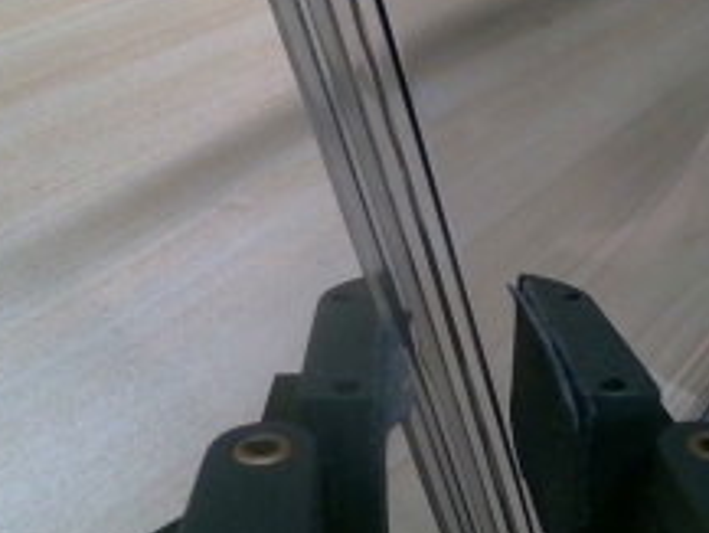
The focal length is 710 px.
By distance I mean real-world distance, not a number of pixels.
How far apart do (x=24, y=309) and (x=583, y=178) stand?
0.506 ft

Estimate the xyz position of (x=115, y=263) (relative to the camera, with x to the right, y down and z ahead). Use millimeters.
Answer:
(-49, -1, 149)

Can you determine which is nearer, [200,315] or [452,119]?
[200,315]

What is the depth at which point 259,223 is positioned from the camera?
0.16 metres

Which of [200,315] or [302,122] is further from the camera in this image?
[302,122]

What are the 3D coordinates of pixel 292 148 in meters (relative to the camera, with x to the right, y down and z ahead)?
(-0.015, -0.029, 0.177)

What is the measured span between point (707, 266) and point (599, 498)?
164 mm

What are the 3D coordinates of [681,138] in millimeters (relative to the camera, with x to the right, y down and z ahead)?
(110, -43, 236)

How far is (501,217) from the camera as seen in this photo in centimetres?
19.0

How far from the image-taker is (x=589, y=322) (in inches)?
3.57

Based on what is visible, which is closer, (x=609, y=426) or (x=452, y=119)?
(x=609, y=426)

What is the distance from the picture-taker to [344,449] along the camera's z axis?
0.08 metres

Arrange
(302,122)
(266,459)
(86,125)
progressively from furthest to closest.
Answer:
(302,122) → (86,125) → (266,459)

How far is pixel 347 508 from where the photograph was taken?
7.6 centimetres

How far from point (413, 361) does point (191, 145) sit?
0.10m

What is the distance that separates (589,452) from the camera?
7.4 centimetres

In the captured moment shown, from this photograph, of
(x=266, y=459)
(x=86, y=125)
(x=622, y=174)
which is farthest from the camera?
(x=622, y=174)

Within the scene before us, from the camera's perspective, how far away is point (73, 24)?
0.17 m

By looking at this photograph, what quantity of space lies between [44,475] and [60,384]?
0.02m

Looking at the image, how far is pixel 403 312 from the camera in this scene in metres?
0.09

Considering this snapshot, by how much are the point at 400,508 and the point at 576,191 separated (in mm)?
114

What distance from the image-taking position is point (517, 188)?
198 mm
